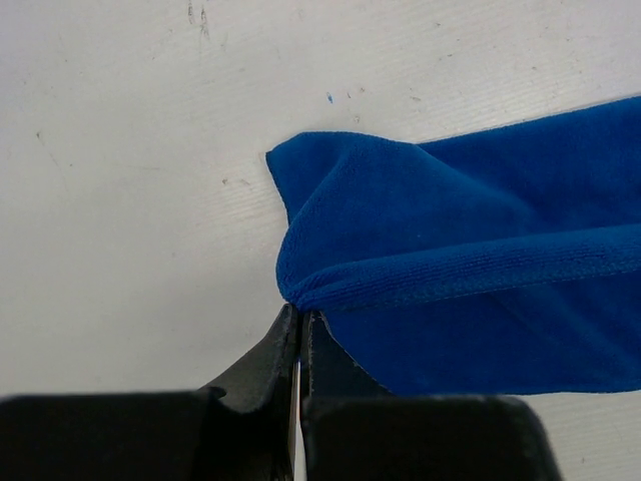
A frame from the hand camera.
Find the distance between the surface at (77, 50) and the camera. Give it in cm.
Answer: ~23.3 centimetres
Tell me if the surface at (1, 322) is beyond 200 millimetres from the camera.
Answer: yes
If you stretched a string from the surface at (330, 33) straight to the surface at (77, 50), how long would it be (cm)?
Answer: ~15.3 centimetres
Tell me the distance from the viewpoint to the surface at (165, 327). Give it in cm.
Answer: ~24.4 centimetres
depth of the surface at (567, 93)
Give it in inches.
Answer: ~8.1 inches
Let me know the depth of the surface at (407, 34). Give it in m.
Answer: ~0.212 metres
